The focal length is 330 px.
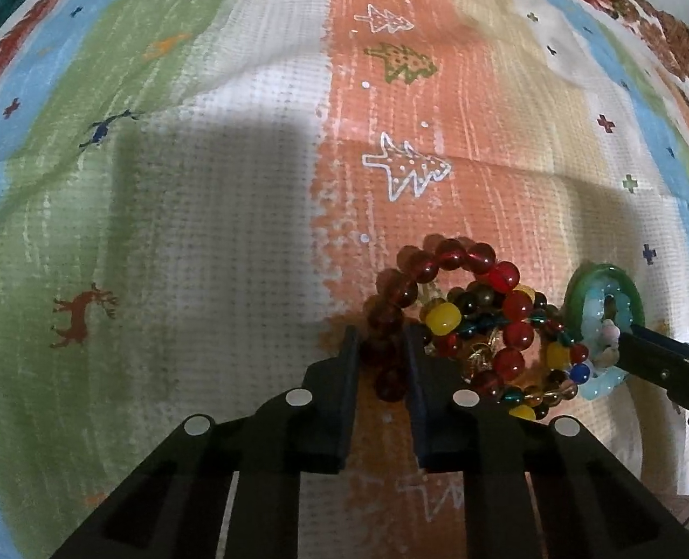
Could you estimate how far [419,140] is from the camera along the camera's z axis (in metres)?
0.148

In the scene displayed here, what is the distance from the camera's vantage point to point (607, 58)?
0.254 metres

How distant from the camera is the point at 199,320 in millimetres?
111

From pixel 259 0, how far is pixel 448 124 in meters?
0.158

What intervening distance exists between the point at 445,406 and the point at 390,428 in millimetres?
42

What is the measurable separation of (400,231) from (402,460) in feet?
0.298

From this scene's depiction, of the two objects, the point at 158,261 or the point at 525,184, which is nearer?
the point at 158,261

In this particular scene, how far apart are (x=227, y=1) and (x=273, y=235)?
0.601 feet

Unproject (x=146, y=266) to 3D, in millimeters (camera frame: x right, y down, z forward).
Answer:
(-76, -4, 111)

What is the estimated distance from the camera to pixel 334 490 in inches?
3.98

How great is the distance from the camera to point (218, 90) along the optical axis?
0.126 metres

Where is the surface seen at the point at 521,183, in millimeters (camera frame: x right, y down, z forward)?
(94, -51, 154)

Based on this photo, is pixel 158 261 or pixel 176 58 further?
pixel 176 58

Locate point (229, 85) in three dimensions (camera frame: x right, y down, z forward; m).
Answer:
(-0.056, -0.088, 0.128)

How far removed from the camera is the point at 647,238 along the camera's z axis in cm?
16.7

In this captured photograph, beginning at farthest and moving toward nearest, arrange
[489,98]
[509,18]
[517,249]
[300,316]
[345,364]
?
1. [509,18]
2. [489,98]
3. [517,249]
4. [300,316]
5. [345,364]

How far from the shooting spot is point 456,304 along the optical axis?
0.128 metres

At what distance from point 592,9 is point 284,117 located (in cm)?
66.3

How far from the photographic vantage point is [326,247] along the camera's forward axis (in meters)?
0.126

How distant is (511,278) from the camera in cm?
12.6

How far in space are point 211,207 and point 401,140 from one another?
3.60 inches

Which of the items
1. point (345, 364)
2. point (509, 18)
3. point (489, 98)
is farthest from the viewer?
point (509, 18)

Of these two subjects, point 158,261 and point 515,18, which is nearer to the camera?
point 158,261
